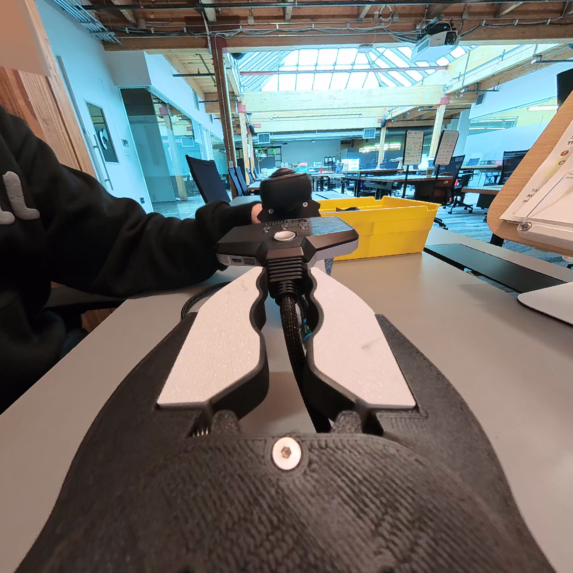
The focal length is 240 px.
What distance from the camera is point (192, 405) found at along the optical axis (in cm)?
6.3

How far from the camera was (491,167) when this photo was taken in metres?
4.19

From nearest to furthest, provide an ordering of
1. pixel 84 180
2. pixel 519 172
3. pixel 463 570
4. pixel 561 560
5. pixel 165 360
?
pixel 463 570 → pixel 165 360 → pixel 561 560 → pixel 519 172 → pixel 84 180

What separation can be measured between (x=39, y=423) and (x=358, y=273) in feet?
1.43

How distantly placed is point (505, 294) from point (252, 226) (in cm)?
38.8

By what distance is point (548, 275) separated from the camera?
1.317 feet

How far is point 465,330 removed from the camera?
0.28 metres

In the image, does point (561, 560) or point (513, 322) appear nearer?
point (561, 560)

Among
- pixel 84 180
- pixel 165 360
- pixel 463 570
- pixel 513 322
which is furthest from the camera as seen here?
pixel 84 180

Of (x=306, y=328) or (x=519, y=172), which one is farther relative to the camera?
(x=519, y=172)

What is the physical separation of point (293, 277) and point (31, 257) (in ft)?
1.26

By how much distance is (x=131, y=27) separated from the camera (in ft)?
12.60

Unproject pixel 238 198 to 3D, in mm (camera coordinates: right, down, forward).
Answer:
(-335, -613, 1672)

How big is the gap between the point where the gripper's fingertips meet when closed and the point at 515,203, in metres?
0.35

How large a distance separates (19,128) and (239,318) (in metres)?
0.44

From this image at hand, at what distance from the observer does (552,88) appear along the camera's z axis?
15.991 ft

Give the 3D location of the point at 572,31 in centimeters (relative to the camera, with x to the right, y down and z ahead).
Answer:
(511.5, -456.0, 430.4)

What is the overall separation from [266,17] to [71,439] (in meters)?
6.01

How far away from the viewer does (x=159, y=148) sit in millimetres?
4911

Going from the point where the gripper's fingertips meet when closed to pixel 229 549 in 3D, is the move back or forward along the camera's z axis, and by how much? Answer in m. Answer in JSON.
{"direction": "back", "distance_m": 0.106}

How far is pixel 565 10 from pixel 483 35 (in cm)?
128.0

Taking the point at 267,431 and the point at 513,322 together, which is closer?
the point at 267,431

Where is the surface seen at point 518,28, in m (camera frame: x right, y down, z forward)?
(4.134, -4.596, 4.278)

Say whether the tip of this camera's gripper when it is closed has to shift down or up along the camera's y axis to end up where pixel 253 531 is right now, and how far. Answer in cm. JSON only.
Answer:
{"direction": "down", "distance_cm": 4.9}

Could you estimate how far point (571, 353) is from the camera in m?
0.24

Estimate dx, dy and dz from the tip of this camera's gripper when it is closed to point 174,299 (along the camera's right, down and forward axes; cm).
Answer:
(-17.7, 2.9, 23.5)

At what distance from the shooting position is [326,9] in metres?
3.95
